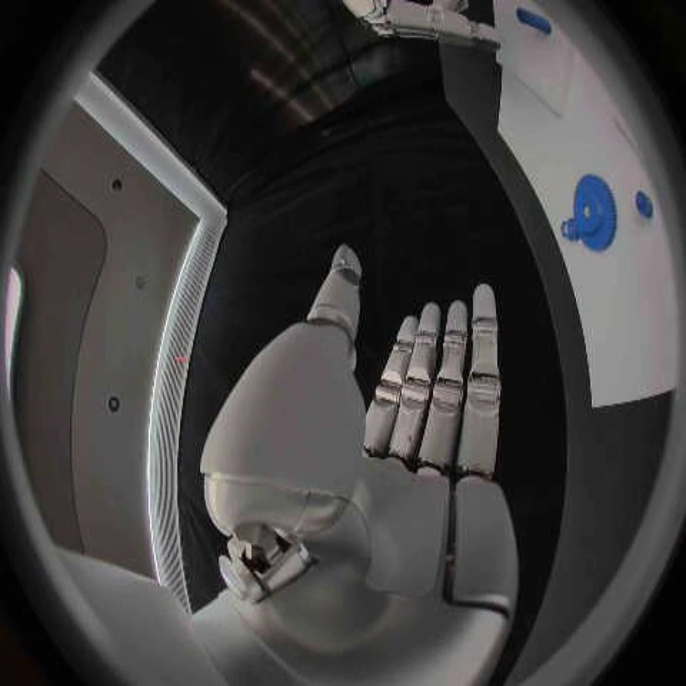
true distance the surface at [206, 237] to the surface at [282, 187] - 83.5 cm
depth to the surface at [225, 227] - 147.6 cm
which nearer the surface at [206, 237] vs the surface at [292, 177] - the surface at [292, 177]
